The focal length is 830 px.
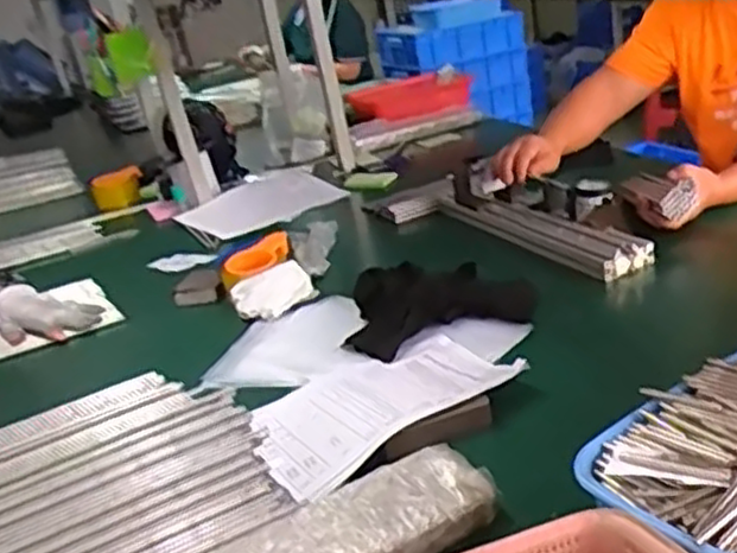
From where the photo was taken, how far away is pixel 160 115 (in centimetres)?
188.6

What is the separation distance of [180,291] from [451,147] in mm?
877

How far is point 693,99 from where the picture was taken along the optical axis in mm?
1498

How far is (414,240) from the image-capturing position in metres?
1.46

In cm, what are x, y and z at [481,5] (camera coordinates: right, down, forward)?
(33.3, -77.0, 245.8)

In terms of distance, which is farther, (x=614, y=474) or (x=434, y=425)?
(x=434, y=425)

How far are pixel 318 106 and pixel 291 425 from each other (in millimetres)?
1246

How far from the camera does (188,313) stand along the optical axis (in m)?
1.30

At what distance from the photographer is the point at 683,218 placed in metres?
1.19

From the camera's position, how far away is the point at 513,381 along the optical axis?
875mm

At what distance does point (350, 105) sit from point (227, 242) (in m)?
0.77

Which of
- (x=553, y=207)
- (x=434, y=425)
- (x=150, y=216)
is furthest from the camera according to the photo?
(x=150, y=216)

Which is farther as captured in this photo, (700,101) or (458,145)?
(458,145)

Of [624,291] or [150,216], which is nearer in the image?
[624,291]

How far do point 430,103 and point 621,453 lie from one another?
1.54m

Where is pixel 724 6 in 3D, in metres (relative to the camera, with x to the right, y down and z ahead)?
(0.606, -0.458, 1.396)

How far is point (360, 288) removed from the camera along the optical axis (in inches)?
46.81

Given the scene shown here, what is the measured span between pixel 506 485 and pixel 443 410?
0.449 ft

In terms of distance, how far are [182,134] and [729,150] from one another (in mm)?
1024

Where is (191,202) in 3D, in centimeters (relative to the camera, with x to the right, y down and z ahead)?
(-33.0, -13.6, 168.8)

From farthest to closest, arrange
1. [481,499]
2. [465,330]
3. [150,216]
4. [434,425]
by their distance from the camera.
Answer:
[150,216] > [465,330] > [434,425] > [481,499]

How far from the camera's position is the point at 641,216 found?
1.22m

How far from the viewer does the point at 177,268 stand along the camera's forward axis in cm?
148.8
